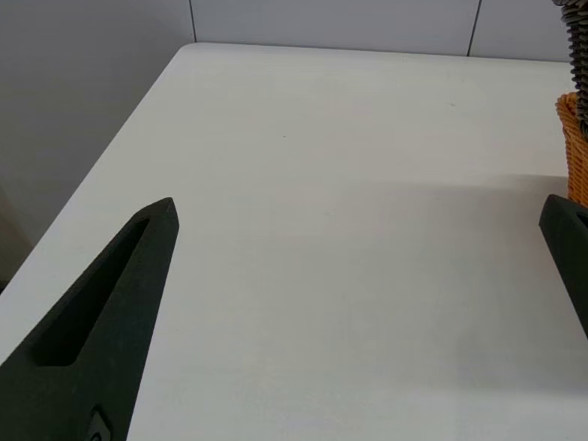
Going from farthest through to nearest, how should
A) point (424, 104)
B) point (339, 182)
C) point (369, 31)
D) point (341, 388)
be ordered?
point (369, 31), point (424, 104), point (339, 182), point (341, 388)

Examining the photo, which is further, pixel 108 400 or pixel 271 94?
pixel 271 94

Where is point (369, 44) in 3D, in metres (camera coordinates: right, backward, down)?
(0.109, -0.689, -0.251)

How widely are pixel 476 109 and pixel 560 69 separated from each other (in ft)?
0.66

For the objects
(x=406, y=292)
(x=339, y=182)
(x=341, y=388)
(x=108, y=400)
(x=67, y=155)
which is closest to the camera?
(x=108, y=400)

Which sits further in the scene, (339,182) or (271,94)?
(271,94)

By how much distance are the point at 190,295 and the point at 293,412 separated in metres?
0.12

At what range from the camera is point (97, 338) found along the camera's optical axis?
80mm

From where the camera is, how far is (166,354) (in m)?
0.32

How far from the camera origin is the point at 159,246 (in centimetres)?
10.9

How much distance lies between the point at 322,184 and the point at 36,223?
2.520ft

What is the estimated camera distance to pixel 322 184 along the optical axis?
461 mm

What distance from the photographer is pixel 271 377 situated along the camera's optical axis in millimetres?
308

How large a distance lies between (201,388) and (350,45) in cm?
54.4

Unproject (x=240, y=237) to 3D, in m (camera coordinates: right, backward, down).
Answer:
(-0.043, -0.406, 0.014)

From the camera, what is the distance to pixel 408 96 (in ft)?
1.96

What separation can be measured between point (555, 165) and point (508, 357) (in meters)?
0.26

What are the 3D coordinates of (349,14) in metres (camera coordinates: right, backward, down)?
(0.077, -0.663, -0.282)

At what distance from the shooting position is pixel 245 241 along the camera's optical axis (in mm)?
403

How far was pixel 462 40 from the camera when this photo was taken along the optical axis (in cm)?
67.1

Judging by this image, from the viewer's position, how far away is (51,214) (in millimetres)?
983

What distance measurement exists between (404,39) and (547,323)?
1.562 feet

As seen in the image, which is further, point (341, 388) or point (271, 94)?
point (271, 94)
